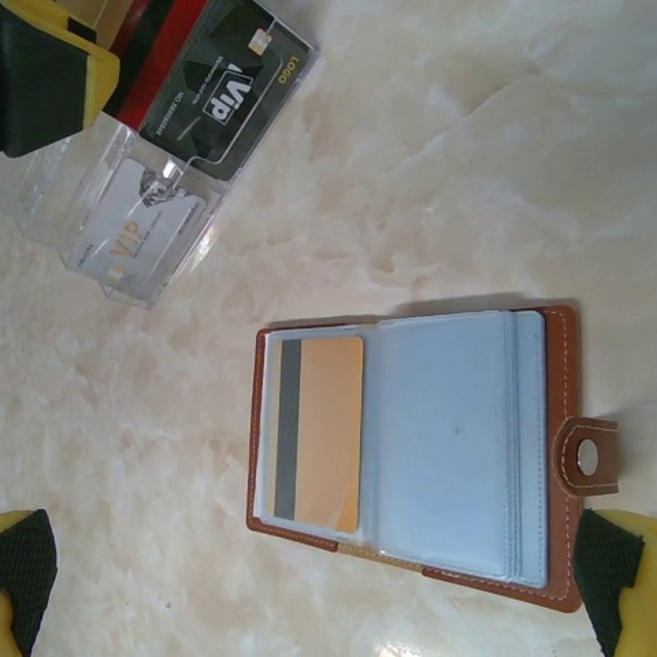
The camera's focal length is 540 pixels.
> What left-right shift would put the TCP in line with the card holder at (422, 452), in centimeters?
right: 4.3
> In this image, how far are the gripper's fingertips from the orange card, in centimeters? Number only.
15.0
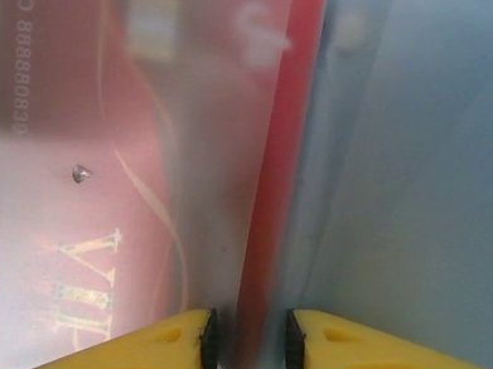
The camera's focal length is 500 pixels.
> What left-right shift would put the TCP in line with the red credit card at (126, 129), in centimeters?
left: 2.2
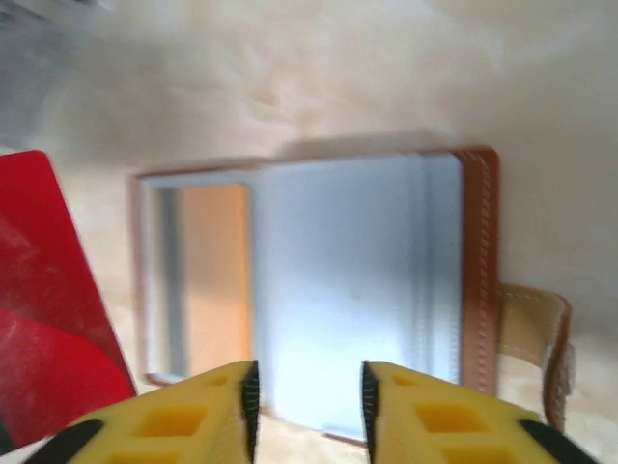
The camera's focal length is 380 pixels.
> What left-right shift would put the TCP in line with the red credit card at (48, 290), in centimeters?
left: 7.5
